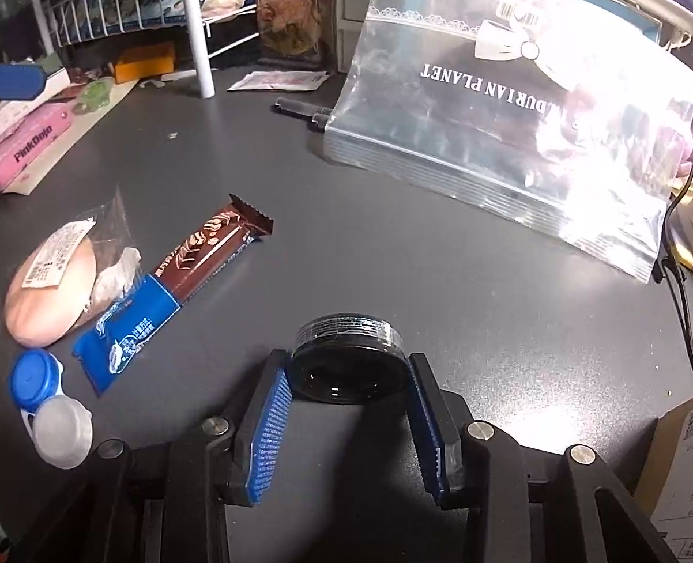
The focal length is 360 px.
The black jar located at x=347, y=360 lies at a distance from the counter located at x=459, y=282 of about 0.077 m.
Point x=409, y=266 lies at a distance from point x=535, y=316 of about 0.065 m.
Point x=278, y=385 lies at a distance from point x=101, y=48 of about 0.493 m.
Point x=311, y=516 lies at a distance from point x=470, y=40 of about 0.253 m.
